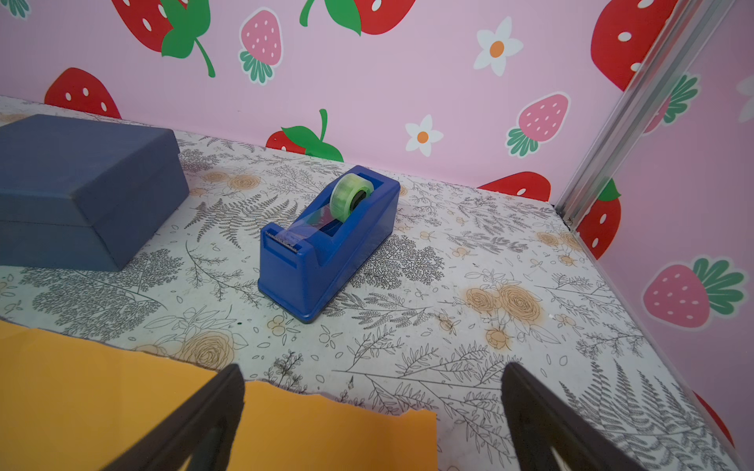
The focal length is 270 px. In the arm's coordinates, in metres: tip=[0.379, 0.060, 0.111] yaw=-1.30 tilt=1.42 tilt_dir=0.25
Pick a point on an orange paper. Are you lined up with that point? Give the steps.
Orange paper: at (122, 407)
Going straight down, the gripper lands: below the picture
Error right in the picture ≈ -0.140 m
Error up in the picture ≈ 0.026 m
Picture right, in the arm's axes = (cos(yaw), sin(yaw)) = (cos(-1.30), sin(-1.30)) = (0.267, -0.964)
Picture up, in the arm's axes = (-sin(yaw), cos(yaw)) = (0.964, 0.267)
Move = error right · picture right + error up · picture up = -0.140 · (0.267, -0.964) + 0.026 · (0.964, 0.267) = (-0.012, 0.142) m
New position = tip + move = (0.379, 0.060) + (-0.012, 0.142) = (0.367, 0.202) m
Length of the move = √((-0.012)² + 0.142²) = 0.143 m
Lined up (within 0.02 m)? 0.143 ≥ 0.02, so no
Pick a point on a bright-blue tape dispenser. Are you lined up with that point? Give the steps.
Bright-blue tape dispenser: at (326, 240)
Going straight down, the gripper lands: below the picture
Error right in the picture ≈ -0.030 m
Error up in the picture ≈ 0.126 m
Picture right, in the arm's axes = (cos(yaw), sin(yaw)) = (cos(-1.30), sin(-1.30)) = (0.267, -0.964)
Picture up, in the arm's axes = (-sin(yaw), cos(yaw)) = (0.964, 0.267)
Move = error right · picture right + error up · picture up = -0.030 · (0.267, -0.964) + 0.126 · (0.964, 0.267) = (0.113, 0.063) m
New position = tip + move = (0.379, 0.060) + (0.113, 0.063) = (0.492, 0.123) m
Length of the move = √(0.113² + 0.063²) = 0.129 m
Lined up (within 0.02 m)? 0.129 ≥ 0.02, so no
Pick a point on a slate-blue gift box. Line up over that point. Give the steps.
Slate-blue gift box: at (77, 183)
Going straight down, the gripper lands: below the picture
Error right in the picture ≈ -0.216 m
Error up in the picture ≈ 0.133 m
Picture right, in the arm's axes = (cos(yaw), sin(yaw)) = (cos(-1.30), sin(-1.30)) = (0.267, -0.964)
Picture up, in the arm's axes = (-sin(yaw), cos(yaw)) = (0.964, 0.267)
Move = error right · picture right + error up · picture up = -0.216 · (0.267, -0.964) + 0.133 · (0.964, 0.267) = (0.071, 0.244) m
New position = tip + move = (0.379, 0.060) + (0.071, 0.244) = (0.450, 0.304) m
Length of the move = √(0.071² + 0.244²) = 0.254 m
Lined up before the move (within 0.02 m)? 0.254 ≥ 0.02, so no
